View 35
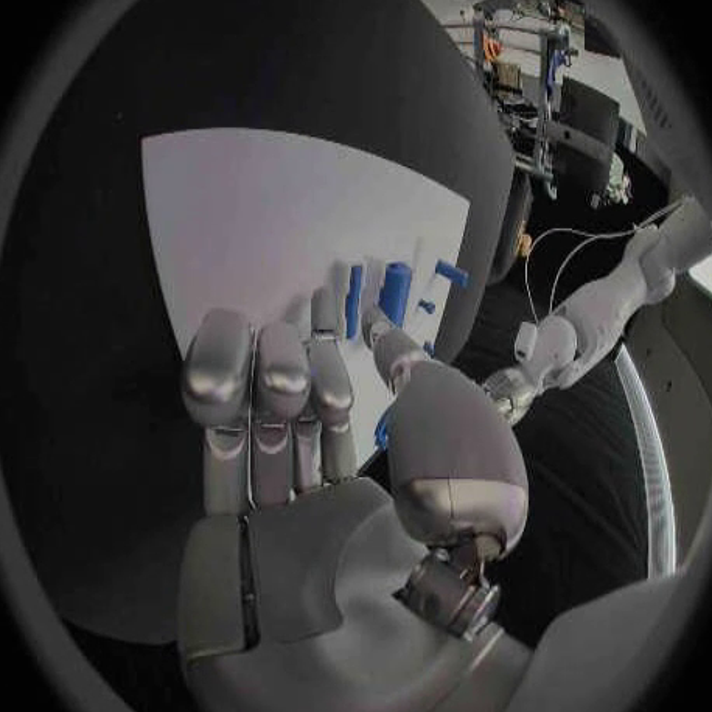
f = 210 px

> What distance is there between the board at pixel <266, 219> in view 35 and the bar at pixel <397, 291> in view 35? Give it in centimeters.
10.7
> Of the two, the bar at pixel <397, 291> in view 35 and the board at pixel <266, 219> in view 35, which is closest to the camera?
board
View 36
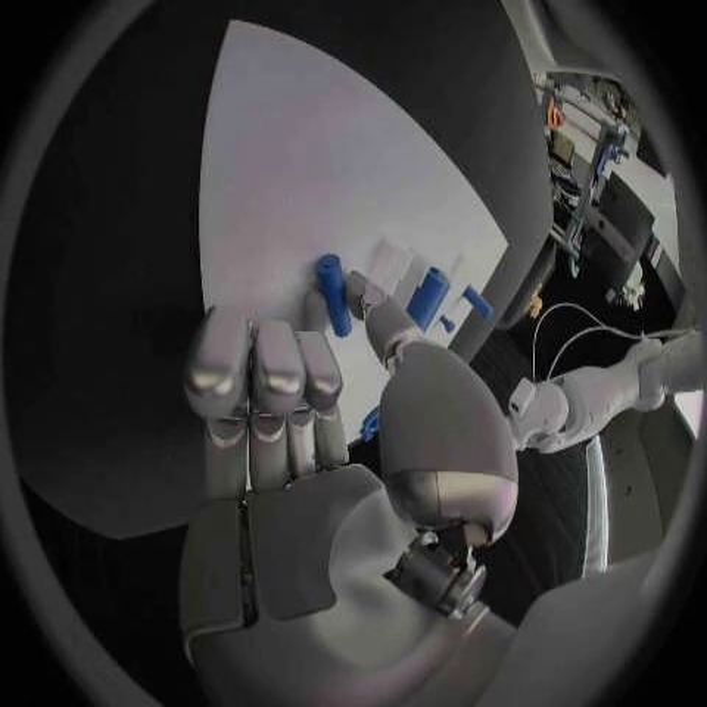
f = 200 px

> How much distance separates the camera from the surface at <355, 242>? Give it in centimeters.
11.6
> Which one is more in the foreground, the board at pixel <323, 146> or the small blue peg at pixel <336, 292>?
board
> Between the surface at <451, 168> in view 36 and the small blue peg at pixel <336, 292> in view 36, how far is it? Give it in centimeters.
11.4
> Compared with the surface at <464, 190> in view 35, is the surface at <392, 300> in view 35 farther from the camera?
no
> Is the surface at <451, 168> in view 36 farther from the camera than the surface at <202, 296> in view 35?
yes
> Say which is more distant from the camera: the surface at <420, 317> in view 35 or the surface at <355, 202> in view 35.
surface at <420, 317> in view 35
